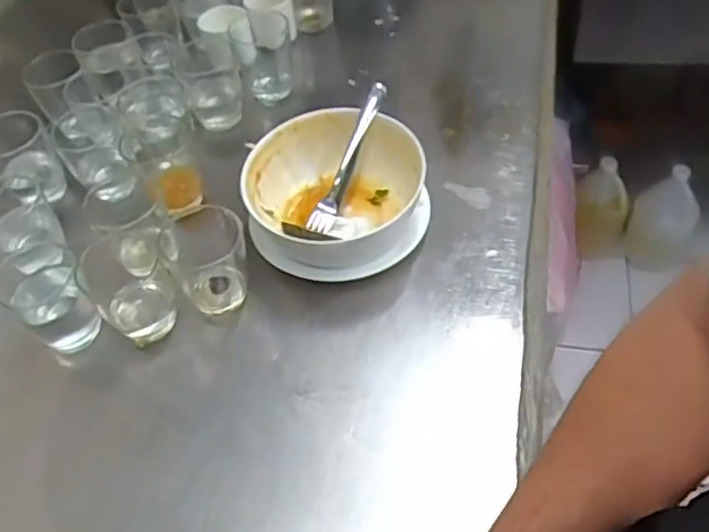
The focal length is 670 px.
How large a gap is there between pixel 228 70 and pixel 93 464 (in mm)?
490

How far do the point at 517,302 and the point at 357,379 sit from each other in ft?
0.574

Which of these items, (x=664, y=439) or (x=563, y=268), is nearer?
(x=664, y=439)

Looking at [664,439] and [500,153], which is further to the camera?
[500,153]

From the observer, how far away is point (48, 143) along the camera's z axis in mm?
783

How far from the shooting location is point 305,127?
750 mm

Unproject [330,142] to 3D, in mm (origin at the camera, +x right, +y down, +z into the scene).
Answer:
(-29, -146, 791)

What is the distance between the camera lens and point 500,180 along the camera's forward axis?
762 millimetres

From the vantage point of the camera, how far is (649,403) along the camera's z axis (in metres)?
0.360

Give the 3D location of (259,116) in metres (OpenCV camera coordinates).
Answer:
(-0.127, -0.202, 0.907)

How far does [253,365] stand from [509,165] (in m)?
0.374

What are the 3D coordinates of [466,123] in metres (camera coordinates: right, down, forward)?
(0.136, -0.174, 0.823)

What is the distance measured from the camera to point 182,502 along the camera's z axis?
1.833 ft

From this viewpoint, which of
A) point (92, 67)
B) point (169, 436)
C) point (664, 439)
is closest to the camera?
point (664, 439)

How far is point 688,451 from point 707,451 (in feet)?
0.033

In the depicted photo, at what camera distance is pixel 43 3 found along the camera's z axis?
94.2cm

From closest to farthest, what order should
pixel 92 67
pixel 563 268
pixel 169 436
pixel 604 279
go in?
pixel 169 436, pixel 92 67, pixel 563 268, pixel 604 279

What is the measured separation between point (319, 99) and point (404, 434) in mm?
629

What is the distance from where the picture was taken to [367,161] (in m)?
0.736

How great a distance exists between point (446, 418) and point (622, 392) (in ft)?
0.760

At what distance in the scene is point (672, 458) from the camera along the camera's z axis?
1.203ft

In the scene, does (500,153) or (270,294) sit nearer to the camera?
(270,294)

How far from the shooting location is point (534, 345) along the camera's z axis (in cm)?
61.3
